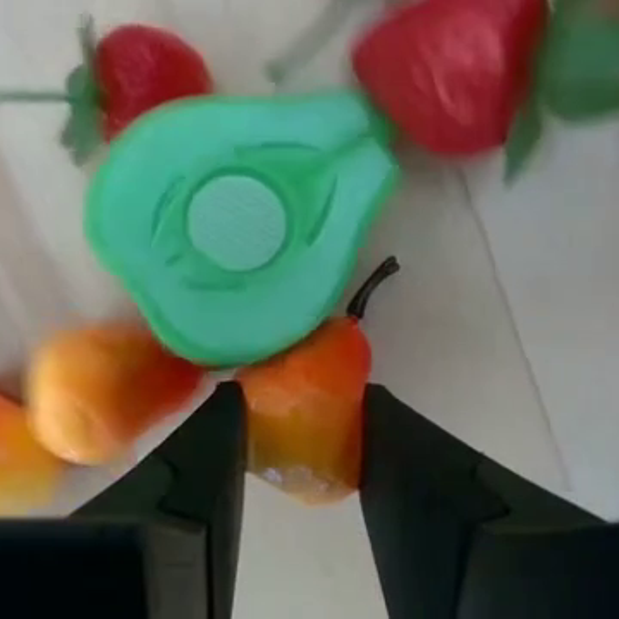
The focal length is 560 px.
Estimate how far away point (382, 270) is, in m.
0.119
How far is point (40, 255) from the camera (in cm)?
13.4
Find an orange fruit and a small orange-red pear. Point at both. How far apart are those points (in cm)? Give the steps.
Orange fruit: at (102, 387), depth: about 11.1 cm
Small orange-red pear: at (303, 404), depth: about 9.6 cm
Difference in the image plane: about 3.8 cm
Depth difference = 11.1 - 9.6 = 1.5 cm
Distance = sqrt(difference in the image plane^2 + depth difference^2) = sqrt(3.8^2 + 1.5^2) = 4.1 cm
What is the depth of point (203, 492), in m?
0.065
